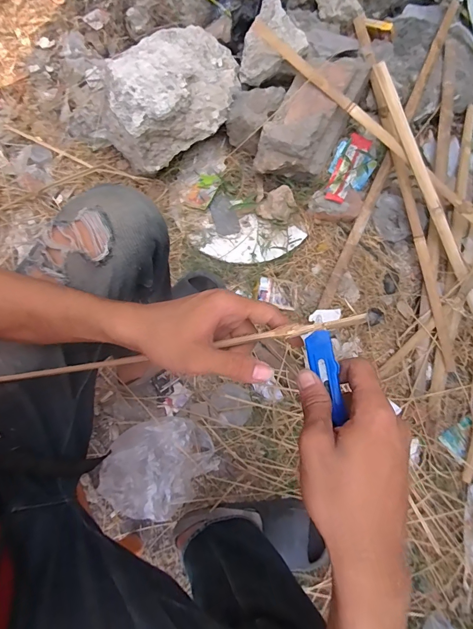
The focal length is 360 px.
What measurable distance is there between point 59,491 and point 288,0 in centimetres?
125.8

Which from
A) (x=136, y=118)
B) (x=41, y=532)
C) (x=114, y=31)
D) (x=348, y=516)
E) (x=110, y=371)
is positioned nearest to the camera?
(x=348, y=516)

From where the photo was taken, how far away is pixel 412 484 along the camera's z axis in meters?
0.737

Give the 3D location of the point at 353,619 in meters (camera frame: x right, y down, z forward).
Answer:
(0.069, 0.179, 0.215)

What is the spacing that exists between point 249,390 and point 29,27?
1.189 meters

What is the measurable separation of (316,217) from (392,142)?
9.04 inches

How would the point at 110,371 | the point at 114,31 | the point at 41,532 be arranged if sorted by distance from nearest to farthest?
the point at 41,532
the point at 110,371
the point at 114,31

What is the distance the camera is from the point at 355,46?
0.901 metres

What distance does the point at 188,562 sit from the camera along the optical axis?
0.582 meters

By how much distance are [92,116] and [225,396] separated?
0.773 m

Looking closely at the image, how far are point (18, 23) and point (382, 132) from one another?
106.5 centimetres

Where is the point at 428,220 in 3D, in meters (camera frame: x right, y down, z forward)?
(0.473, -0.231, 0.875)

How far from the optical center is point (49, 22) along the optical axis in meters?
1.006

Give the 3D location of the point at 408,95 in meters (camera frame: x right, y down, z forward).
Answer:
(0.441, -0.563, 0.902)

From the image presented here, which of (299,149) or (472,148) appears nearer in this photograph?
(299,149)

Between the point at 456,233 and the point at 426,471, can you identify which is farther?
the point at 456,233

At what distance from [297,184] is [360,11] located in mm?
512

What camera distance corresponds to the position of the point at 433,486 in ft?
2.396

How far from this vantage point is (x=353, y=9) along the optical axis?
934 mm

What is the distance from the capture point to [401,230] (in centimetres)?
86.9

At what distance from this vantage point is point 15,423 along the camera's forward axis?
45.1 centimetres

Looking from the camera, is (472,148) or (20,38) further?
(20,38)

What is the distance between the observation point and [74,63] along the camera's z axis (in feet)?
3.221
